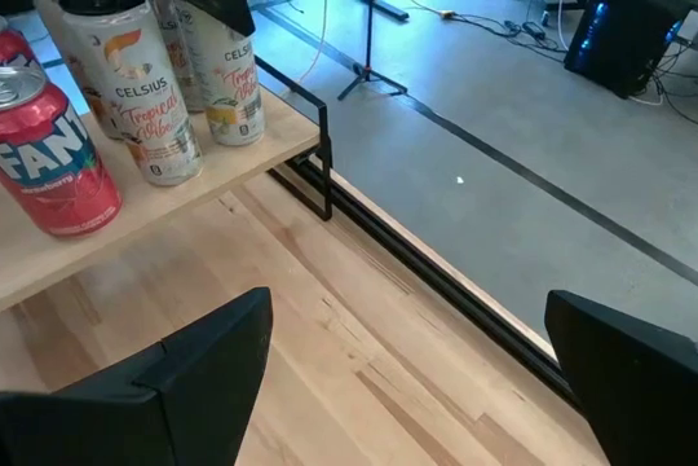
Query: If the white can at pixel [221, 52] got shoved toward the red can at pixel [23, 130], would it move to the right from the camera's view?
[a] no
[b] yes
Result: [a]
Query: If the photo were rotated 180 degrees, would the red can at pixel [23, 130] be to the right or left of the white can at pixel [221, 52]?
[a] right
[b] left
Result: [a]
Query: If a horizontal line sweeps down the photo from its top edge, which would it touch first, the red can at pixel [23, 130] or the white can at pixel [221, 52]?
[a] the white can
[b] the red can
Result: [a]
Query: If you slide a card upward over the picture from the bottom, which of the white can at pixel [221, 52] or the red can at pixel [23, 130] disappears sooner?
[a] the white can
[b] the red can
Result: [b]
